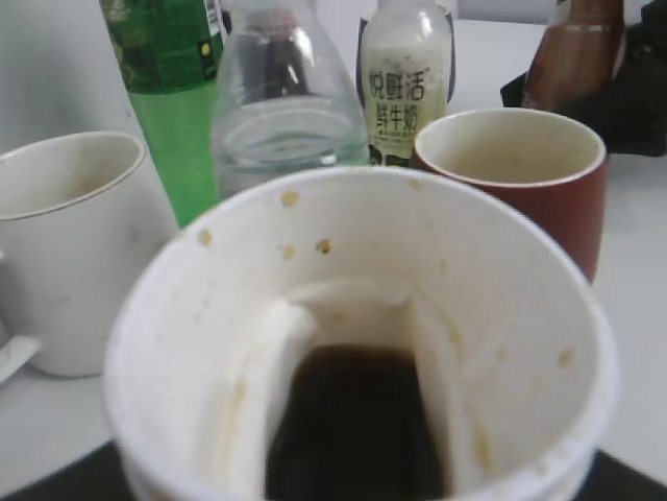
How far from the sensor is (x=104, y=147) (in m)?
0.261

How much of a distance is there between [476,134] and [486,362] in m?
0.180

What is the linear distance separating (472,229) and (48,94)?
14.06 inches

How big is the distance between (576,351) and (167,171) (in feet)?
0.920

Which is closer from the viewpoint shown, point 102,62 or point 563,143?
point 563,143

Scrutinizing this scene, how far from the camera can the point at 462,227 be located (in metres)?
0.094

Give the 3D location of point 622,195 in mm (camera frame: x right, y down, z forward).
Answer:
(180, -23, 321)

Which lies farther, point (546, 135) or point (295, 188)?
point (546, 135)

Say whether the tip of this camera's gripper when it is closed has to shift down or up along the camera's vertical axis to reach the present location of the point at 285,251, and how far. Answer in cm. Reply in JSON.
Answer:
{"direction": "up", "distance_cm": 3.2}

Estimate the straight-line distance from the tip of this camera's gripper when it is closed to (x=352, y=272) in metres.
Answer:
0.030

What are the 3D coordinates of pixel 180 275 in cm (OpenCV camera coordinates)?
(-2.5, 0.7, 8.4)

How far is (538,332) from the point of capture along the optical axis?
0.082m

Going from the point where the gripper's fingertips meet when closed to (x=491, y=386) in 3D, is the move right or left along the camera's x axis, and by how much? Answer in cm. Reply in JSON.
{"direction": "right", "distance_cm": 2.6}

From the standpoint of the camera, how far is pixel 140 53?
27.5cm

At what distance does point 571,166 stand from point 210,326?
0.627ft

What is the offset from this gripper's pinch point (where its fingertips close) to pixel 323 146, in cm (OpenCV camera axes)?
(-0.6, -6.5, 5.4)

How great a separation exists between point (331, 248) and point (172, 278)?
1.32 inches

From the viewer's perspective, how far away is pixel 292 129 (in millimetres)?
172

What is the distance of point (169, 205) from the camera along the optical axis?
0.253 metres

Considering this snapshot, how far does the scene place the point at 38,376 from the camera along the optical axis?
0.795ft

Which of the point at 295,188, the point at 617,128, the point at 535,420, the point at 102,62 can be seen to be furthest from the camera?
the point at 102,62

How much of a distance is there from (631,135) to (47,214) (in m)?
0.298

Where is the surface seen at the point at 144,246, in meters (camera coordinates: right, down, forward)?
(-0.085, 0.006, 0.231)

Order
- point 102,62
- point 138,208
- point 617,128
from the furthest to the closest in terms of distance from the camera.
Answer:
point 102,62 → point 617,128 → point 138,208

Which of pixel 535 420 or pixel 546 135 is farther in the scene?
pixel 546 135

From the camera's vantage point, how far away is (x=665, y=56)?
272 millimetres

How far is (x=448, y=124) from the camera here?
0.247 metres
